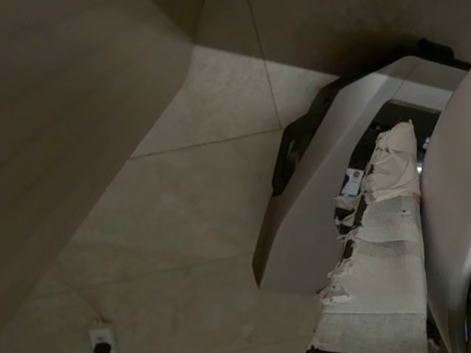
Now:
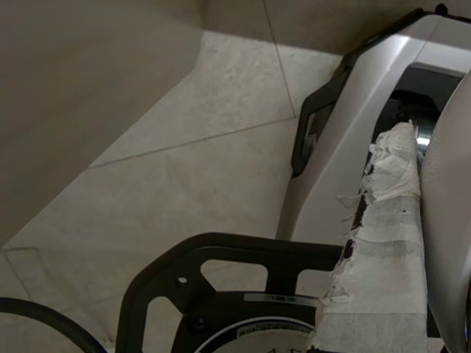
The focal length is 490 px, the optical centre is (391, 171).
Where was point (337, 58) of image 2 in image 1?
[323, 76]
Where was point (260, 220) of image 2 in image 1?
[245, 221]
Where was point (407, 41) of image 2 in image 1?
[386, 79]
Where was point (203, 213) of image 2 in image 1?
[192, 213]
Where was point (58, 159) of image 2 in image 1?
[44, 248]
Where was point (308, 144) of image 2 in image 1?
[290, 161]
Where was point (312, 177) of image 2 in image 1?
[292, 196]
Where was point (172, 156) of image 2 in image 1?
[162, 160]
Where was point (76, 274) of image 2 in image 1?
[71, 262]
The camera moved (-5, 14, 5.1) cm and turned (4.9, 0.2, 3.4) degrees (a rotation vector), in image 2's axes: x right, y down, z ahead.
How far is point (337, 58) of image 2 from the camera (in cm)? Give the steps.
Same point in image 1: (323, 76)
Lens distortion: small
Without the rotation = (323, 76) rotated by (-4.9, -0.2, -3.4) degrees = (318, 123)
Disparity in y = 123 - 58 = 65 px
Pixels from centre = 123 - 171 = -48 px
Depth = (focal length · move down - pixels from centre · move ahead) / disparity = (490 · 14 - (-48) · 5.1) / 65 = (6860 - (-244.8)) / 65 = 7104.8 / 65 = 109.3 cm
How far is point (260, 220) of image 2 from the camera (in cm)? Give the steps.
Same point in image 1: (245, 221)
Lens distortion: small
Without the rotation = (245, 221) rotated by (-4.9, -0.2, -3.4) degrees = (246, 273)
Disparity in y = 273 - 220 = 53 px
Pixels from centre = 273 - 171 = 102 px
Depth = (focal length · move down - pixels from centre · move ahead) / disparity = (490 · 14 - 102 · 5.1) / 53 = (6860 - 520.2) / 53 = 6339.8 / 53 = 119.6 cm
